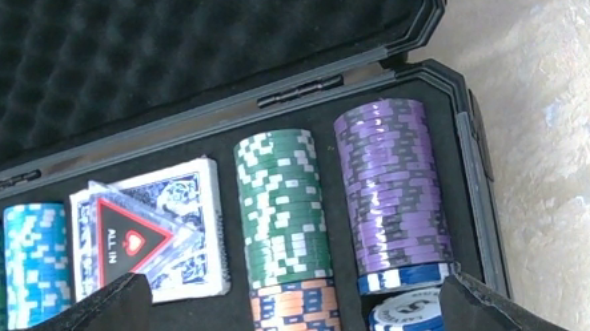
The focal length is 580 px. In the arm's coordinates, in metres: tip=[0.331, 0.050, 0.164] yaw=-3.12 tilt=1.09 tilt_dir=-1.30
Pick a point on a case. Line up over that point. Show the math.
Case: pixel (80, 37)
Going straight down, the gripper lands at: (391, 291)
Error right in the picture ≈ -0.158 m
Error up in the picture ≈ 0.132 m
Picture right, in the arm's axes = (cos(yaw), sin(yaw)) = (cos(-3.12), sin(-3.12)) = (-1.000, -0.022)
Picture up, in the arm's axes = (-sin(yaw), cos(yaw)) = (0.022, -1.000)
Move = error right * picture right + error up * picture up = -0.158 * (-1.000, -0.022) + 0.132 * (0.022, -1.000) = (0.161, -0.129) m
New position = tip + move = (0.331, 0.050) + (0.161, -0.129) = (0.492, -0.079) m
Length of the move = sqrt(0.161^2 + (-0.129)^2) = 0.206 m
Lined up before the move (within 0.02 m)? 0.206 >= 0.02, so no
